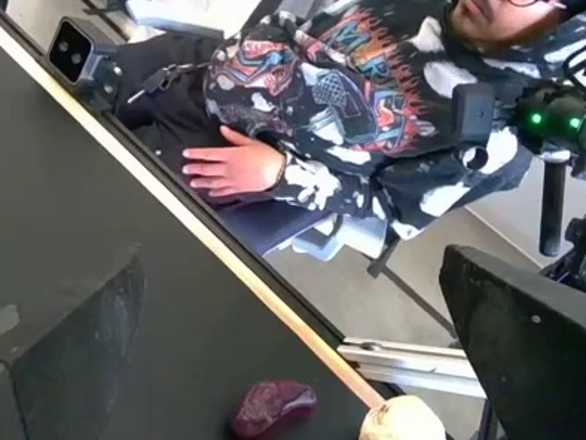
Along the gripper's pointing direction, the purple eggplant at (280, 400) lies ahead of the fingertips by 10 centimeters.
In the wrist camera image, pointing straight at the purple eggplant at (280, 400) requires the gripper to move down.
